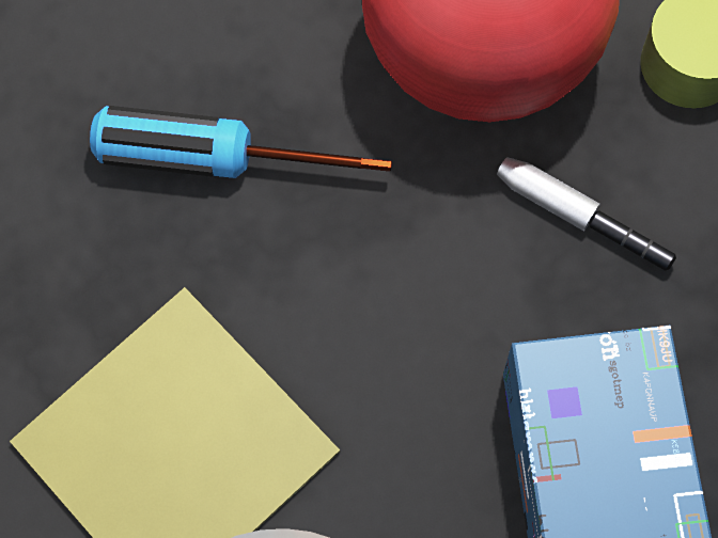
Please compute the straight-line distance between the cylinder near (698, 50) and the plug near (578, 209). Use a full sentence.
Taking depth into account, the cylinder near (698, 50) and the plug near (578, 209) are 6.6 cm apart.
Find the real distance, not the image one, between the tile near (175, 436) and point (607, 533). Use a full sentence.
The segment joining the tile near (175, 436) and point (607, 533) has a length of 13.9 cm.
In this picture, how far from the camera is the screwdriver near (192, 144)? Use a full sentence.
From the viewpoint of this photo, the screwdriver near (192, 144) is 45.7 cm away.
i need the depth for the cylinder near (698, 50)
Use a full sentence.
The depth of the cylinder near (698, 50) is 46.1 cm.
